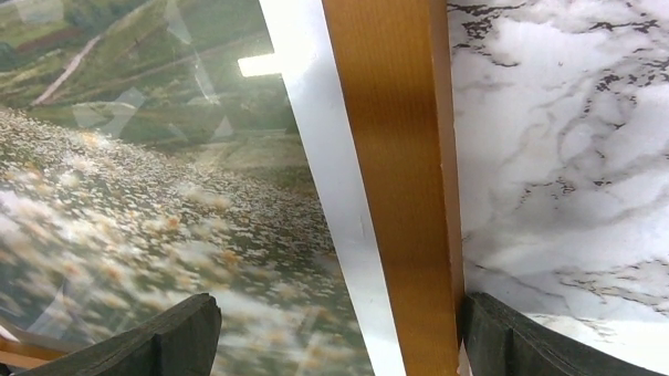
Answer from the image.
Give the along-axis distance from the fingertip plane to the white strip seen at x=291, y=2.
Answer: 0.023 m from the fingertips.
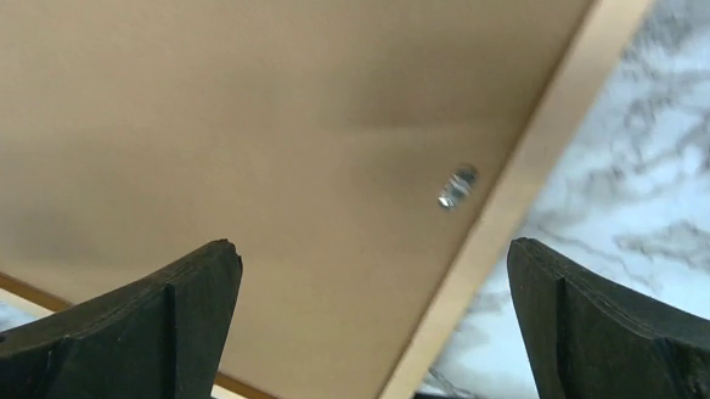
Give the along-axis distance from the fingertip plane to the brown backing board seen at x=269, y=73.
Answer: 0.087 m from the fingertips.
